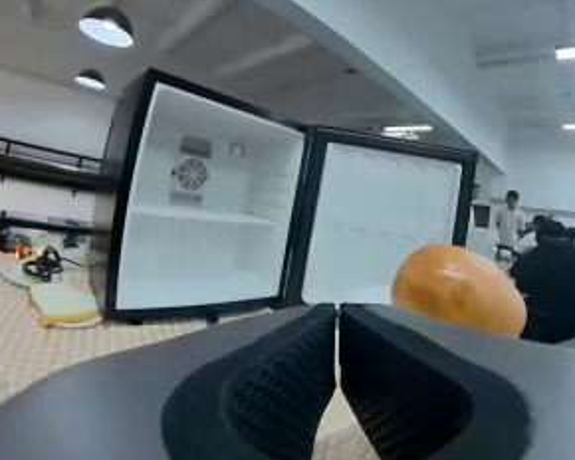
Question: Distance of the open mini fridge located at (205, 219) from the lens? Give it in m. Format: JSON
Answer: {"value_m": 0.694}

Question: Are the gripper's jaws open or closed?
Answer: Closed, or nearly so

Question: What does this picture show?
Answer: A gripper faces a small black and white fridge with its door open, with a round orange object to the right and people in the background.

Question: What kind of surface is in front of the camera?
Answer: It is a table with a beige, checked covering.

